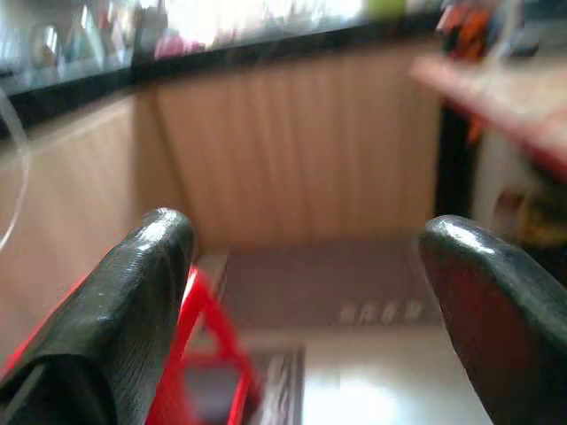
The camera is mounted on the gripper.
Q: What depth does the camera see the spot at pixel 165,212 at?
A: That's 0.102 m.
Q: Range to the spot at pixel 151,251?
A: 0.076 m from the camera.
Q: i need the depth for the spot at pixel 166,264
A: Approximately 0.079 m.
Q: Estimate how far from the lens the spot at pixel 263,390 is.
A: That's 0.927 m.
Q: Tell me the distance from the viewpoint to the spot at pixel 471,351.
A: Maybe 0.076 m.
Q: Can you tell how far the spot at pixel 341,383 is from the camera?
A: 0.902 m, roughly.
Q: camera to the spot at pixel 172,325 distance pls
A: Looks like 0.082 m.
